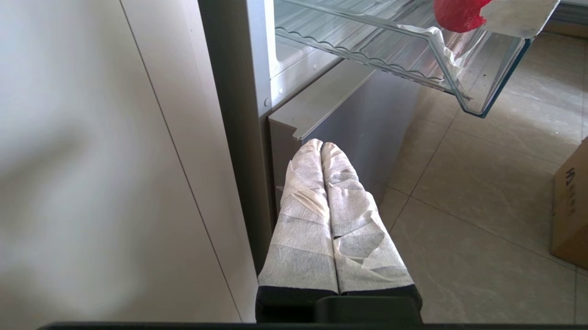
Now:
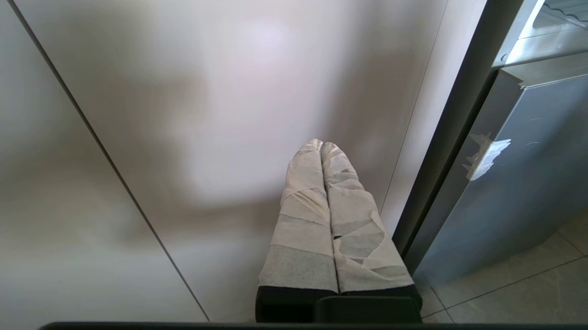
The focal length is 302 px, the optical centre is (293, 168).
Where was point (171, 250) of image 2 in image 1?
out of view
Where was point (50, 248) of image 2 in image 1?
out of view
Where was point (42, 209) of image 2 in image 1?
out of view
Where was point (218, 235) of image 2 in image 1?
out of view
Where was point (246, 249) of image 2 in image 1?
out of view
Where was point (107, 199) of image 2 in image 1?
out of view
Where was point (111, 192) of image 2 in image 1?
out of view
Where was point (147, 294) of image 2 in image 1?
out of view
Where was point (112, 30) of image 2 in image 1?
out of view
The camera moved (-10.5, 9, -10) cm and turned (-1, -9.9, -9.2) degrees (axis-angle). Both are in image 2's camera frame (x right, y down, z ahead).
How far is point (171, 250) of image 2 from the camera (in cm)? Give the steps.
Same point in image 1: out of view, so can't triangulate
Depth by eye ≈ 54.9 cm
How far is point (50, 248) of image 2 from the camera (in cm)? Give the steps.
Same point in image 1: out of view, so can't triangulate
Depth by eye ≈ 45.0 cm
